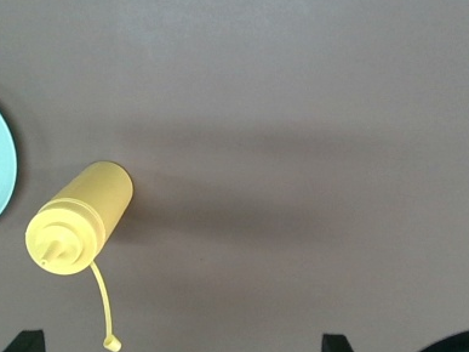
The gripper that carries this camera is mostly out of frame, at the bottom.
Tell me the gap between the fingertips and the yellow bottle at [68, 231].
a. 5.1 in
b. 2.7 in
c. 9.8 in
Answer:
c. 9.8 in
